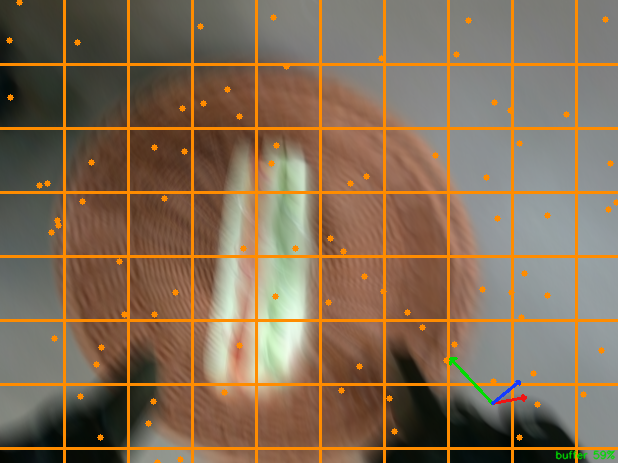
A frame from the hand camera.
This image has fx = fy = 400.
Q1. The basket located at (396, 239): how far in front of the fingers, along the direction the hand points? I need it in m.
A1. 0.136 m

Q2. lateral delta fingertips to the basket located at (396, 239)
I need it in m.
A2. right: 0.064 m

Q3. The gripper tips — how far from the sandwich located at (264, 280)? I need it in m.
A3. 0.063 m

